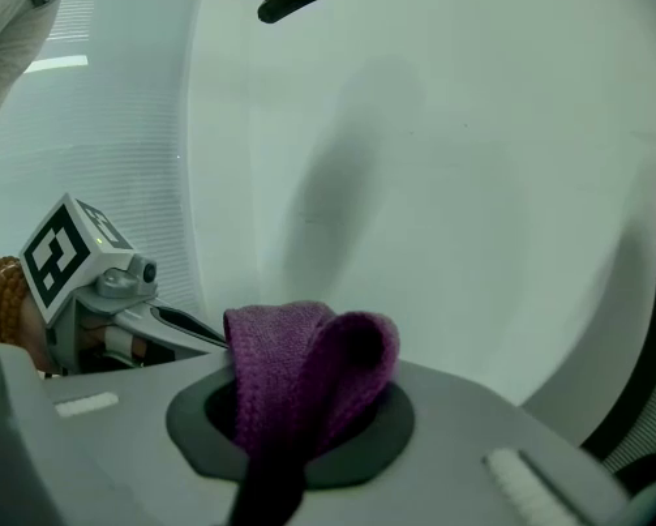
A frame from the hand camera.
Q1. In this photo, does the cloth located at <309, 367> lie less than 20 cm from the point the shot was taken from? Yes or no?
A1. Yes.

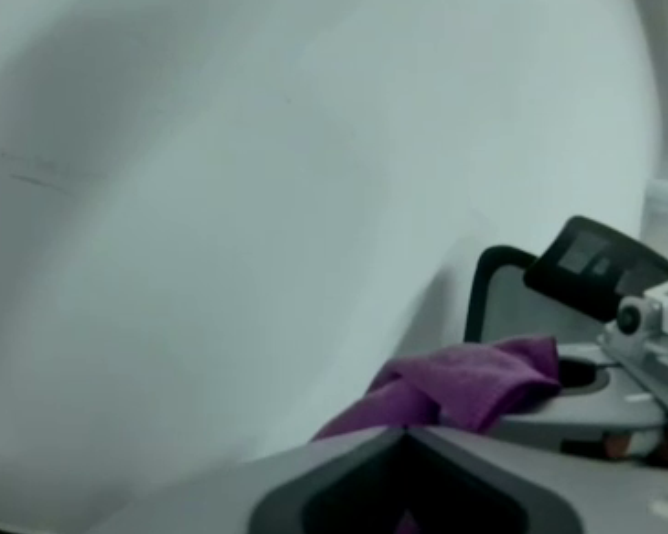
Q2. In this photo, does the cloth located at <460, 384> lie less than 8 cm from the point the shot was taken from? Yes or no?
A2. No.

